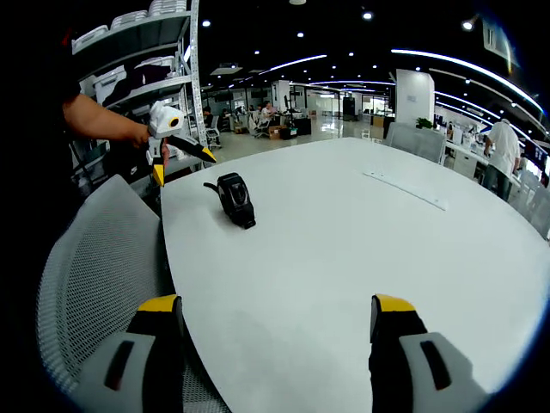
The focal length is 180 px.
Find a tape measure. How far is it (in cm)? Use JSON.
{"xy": [235, 200], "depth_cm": 32.7}
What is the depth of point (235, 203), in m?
0.328
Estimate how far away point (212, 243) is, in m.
0.304
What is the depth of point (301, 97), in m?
5.085
